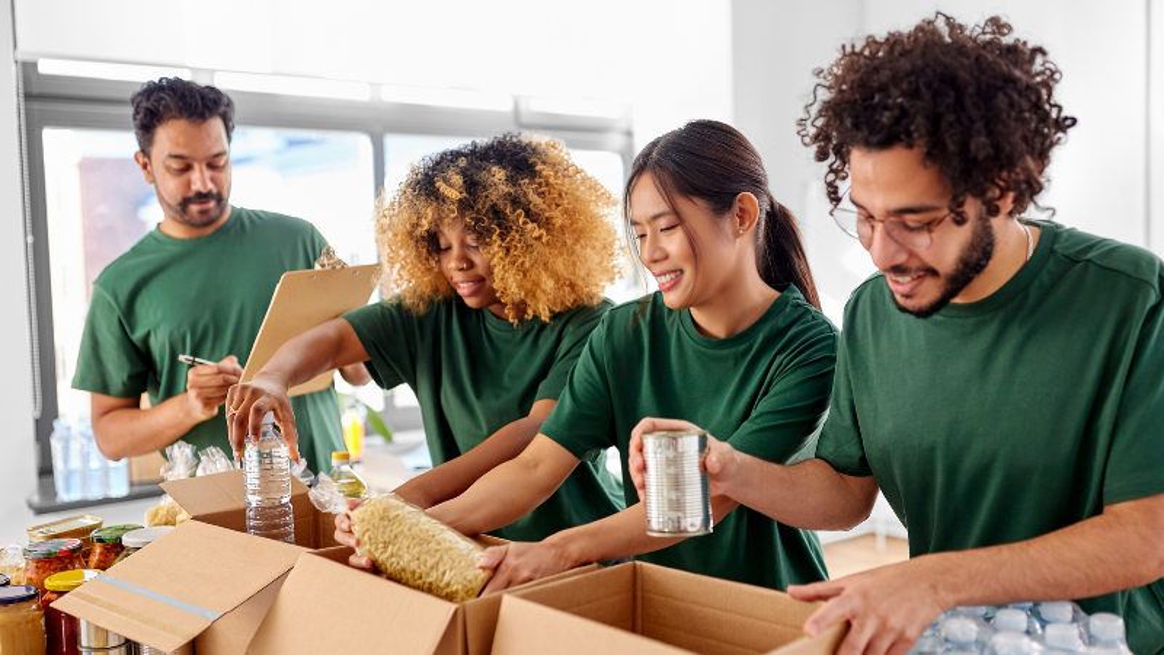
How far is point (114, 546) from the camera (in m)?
1.54
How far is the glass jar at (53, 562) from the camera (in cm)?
145.3
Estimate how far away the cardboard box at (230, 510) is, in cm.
168.3
